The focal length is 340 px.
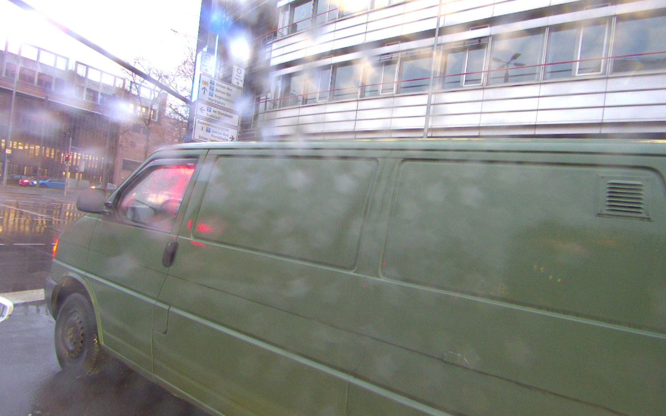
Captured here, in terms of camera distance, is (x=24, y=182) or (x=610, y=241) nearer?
(x=610, y=241)

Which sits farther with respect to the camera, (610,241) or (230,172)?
(230,172)

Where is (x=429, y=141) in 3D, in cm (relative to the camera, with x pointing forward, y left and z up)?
(154, -43, 33)

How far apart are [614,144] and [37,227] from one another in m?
44.4

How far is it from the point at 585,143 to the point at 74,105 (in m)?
71.6

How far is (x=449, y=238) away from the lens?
47.0 inches

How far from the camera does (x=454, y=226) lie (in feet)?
4.05

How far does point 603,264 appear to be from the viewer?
1.10 meters

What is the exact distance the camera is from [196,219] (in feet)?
6.80

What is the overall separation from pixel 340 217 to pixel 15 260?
43676 mm

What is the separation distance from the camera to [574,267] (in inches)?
46.6

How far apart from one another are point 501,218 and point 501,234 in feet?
0.18

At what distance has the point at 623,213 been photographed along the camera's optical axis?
3.77ft

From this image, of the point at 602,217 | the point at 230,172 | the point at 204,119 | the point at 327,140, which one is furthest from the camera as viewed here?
the point at 204,119

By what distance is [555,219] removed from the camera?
1128mm

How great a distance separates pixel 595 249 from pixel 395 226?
63cm

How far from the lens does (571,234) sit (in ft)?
3.62

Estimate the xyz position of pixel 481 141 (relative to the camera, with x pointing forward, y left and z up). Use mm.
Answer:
(1435, -617, 305)

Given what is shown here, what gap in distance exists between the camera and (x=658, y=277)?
3.45 ft

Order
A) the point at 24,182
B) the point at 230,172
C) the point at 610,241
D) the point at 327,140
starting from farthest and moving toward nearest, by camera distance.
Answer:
the point at 24,182
the point at 230,172
the point at 327,140
the point at 610,241

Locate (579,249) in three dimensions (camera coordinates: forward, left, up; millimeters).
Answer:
(1166, -834, -105)

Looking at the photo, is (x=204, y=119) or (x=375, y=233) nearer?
(x=375, y=233)

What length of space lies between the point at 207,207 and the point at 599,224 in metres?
1.89
